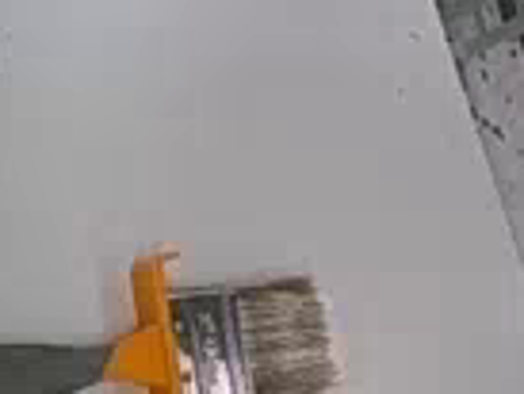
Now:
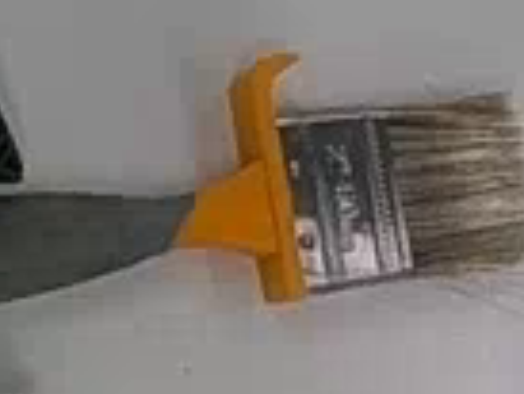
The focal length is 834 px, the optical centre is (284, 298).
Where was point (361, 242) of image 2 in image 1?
[221, 378]
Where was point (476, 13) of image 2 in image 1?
[291, 223]
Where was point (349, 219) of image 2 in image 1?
[213, 363]
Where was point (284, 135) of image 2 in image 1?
[172, 305]
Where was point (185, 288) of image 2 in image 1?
out of view
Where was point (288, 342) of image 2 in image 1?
out of view
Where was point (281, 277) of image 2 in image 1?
out of view
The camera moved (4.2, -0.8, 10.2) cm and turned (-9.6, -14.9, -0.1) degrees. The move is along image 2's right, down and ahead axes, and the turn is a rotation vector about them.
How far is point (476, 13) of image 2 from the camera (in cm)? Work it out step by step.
Match in image 1: (291, 223)
Lens distortion: small
Corrected for the turn = (291, 223) rotated by (9.6, 14.9, 0.1) degrees = (518, 72)
Disparity in y = 72 - 13 = 59 px
Pixels from centre = 72 - 298 = -226 px
Depth = (focal length * move down - pixels from centre * move ahead) / disparity = (834 * (-0.8) - (-226) * 10.2) / 59 = (-667.2 - (-2305.2)) / 59 = 1638 / 59 = 27.8 cm
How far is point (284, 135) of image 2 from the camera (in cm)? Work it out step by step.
Match in image 1: (172, 305)
Lens distortion: small
Corrected for the turn = (172, 305) rotated by (9.6, 14.9, 0.1) degrees = (391, 163)
Disparity in x = 391 - 284 = 107 px
Pixels from centre = 391 - 284 = 107 px
Depth = (focal length * move right - pixels from centre * move ahead) / disparity = (834 * 4.2 - 107 * 10.2) / 107 = (3502.8 - 1091.4) / 107 = 2411.4 / 107 = 22.5 cm
